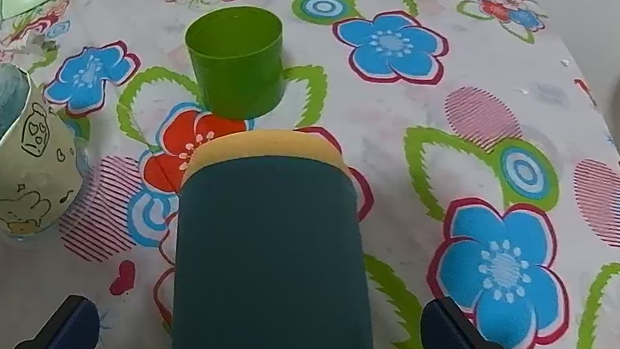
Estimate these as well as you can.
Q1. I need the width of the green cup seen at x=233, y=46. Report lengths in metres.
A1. It's about 0.046 metres across.

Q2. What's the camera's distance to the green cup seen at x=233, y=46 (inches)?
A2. That's 8.3 inches.

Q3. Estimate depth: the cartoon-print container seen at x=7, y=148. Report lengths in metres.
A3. About 0.133 metres from the camera.

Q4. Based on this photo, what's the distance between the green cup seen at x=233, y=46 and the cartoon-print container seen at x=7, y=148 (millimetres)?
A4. 135 millimetres or so.

